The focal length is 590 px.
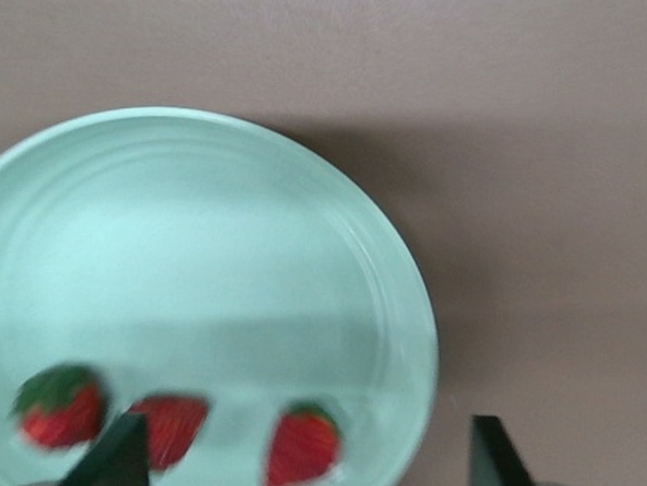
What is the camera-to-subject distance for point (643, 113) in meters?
0.221

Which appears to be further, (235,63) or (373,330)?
(373,330)

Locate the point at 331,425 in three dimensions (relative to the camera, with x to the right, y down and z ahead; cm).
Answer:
(0.4, 7.8, 25.5)

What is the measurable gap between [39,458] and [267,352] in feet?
0.363

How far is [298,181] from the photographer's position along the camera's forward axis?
227 millimetres

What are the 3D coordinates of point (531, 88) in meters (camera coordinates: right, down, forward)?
(0.081, -0.060, 0.220)

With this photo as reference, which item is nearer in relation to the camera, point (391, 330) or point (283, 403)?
point (391, 330)

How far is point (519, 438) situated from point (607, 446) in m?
0.041

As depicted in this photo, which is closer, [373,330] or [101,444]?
[101,444]

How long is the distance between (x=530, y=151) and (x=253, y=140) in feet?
0.358

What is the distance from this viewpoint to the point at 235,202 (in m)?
0.235

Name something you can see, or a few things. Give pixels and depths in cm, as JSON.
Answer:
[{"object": "plate", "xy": [185, 197], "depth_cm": 23.5}]

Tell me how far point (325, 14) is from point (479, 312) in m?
0.138

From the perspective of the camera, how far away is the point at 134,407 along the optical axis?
258 mm

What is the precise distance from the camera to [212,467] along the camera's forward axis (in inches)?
10.78

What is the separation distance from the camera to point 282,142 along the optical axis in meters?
0.209

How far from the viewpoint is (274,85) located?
22.4 centimetres

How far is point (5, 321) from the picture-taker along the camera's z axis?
0.248 meters
